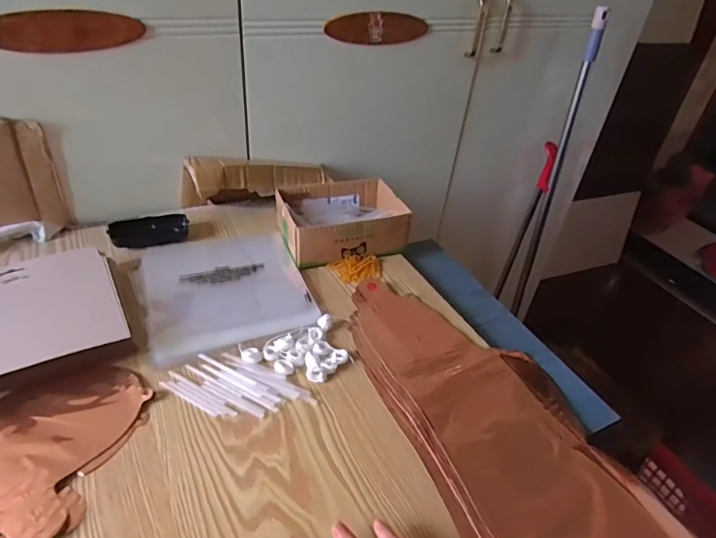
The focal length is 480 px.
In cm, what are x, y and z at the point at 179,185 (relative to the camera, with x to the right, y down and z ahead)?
(-29.7, -13.8, 79.5)

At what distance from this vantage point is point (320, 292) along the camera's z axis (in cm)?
67.2

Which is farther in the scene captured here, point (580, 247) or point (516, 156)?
point (580, 247)

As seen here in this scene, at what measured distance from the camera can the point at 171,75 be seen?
0.704 m

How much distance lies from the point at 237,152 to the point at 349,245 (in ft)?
0.915

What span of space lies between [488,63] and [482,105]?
1.216 ft

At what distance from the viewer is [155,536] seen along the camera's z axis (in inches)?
16.03

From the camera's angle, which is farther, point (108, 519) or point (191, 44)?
point (191, 44)

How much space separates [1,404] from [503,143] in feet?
4.151

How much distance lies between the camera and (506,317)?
2.252 feet

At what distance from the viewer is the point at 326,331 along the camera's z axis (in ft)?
1.988

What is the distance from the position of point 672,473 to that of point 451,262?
53.6 centimetres

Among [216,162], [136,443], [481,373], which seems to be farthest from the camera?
[216,162]

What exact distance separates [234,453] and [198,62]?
558 mm

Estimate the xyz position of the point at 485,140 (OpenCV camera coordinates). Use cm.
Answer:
(36.7, -36.9, 137.3)

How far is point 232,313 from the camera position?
0.626m

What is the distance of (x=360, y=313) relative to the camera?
0.633 m

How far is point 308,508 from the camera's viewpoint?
435mm

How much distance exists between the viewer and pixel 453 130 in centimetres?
101.8

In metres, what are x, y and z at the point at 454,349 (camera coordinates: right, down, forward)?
(0.122, 0.102, 0.607)

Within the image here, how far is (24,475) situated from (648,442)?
2.933 feet

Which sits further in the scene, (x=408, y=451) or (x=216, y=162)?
(x=216, y=162)

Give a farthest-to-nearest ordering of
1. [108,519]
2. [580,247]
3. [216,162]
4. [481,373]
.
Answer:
1. [580,247]
2. [216,162]
3. [481,373]
4. [108,519]
